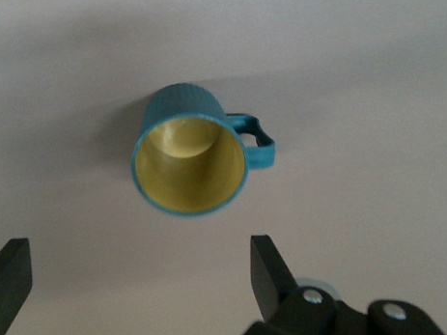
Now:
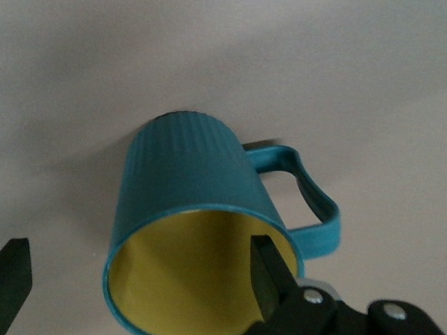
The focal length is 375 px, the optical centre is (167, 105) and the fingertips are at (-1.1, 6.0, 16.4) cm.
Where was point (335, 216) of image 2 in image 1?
[271, 144]
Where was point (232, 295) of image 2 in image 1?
[207, 185]
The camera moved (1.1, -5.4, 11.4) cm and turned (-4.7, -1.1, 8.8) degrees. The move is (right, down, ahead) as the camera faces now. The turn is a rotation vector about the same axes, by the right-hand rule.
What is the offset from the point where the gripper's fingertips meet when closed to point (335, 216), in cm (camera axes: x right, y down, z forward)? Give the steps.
Match in image 1: (271, 144)
Lens distortion: small
Without the rotation = (271, 144) rotated by (4.7, 1.1, -8.8) degrees = (281, 96)
Shift in y = 96 - 216 = -120 px
Pixels from centre = 96 - 105 = -9 px
Depth = (focal length · move down - pixels from centre · move ahead) / shift = (375 · (-5.4) - (-9) · 11.4) / (-120) = (-2025 - (-102.6)) / (-120) = -1922.4 / (-120) = 16.0 cm
Right of the camera = (x - centre x) · depth / focal length = (335 - 167) · 16.0 / 375 = 7.2 cm
Down from the camera = (y - centre y) · depth / focal length = (216 - 105) · 16.0 / 375 = 4.7 cm
From the fingertips = (right, down, depth) - fingertips = (7.2, 4.7, 16.0) - (-1.1, 6.0, 16.4) = (8.3, -1.3, -0.4) cm
If I closed now, would that point be between the fingertips? no
